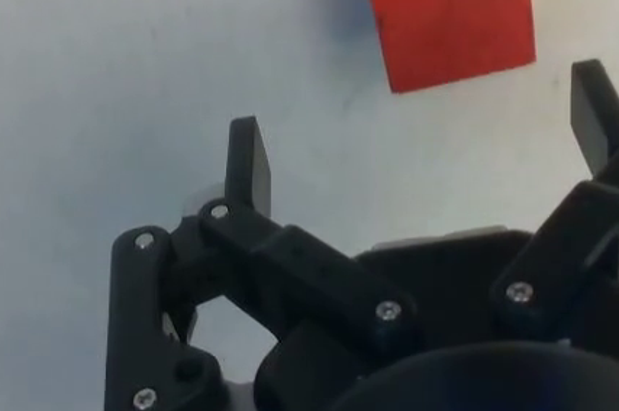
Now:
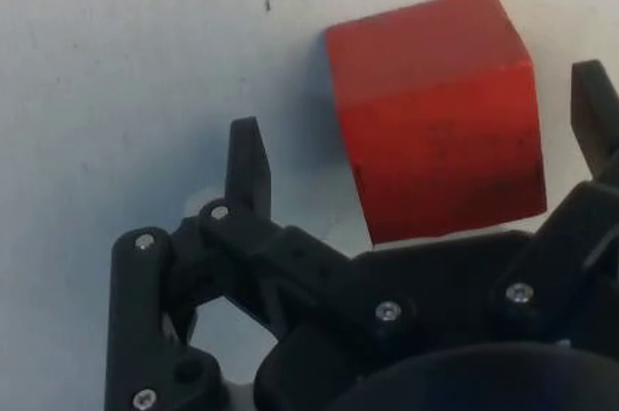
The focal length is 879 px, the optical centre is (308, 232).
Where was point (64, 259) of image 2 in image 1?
[129, 109]
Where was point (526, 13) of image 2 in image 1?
out of view
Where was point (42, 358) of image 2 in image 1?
[106, 199]
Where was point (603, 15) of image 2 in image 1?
out of view
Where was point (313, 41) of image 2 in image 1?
out of view
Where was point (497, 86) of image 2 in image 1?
out of view
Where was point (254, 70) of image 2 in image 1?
out of view
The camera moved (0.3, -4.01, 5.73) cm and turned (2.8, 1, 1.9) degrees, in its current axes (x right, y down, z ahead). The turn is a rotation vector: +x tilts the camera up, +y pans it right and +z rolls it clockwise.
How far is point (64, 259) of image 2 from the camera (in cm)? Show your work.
Match in image 1: (129, 109)
Lens distortion: small
With the camera's turn undone = (129, 109) rotated by (-2.8, -1, -1.9) degrees = (111, 158)
Disparity in y = 158 − 259 = -101 px
Pixels from centre = 158 − 232 = -74 px
Depth = (focal length × move down − pixels from centre × move ahead) ÷ disparity = (879 × (-4.01) − (-74) × 5.73) ÷ (-101) = (-3524.79 − (-424.02)) ÷ (-101) = -3100.77 ÷ (-101) = 30.7 cm
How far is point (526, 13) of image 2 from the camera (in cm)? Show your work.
Match in image 1: out of view, so can't triangulate
Estimated depth ≈ 26.3 cm
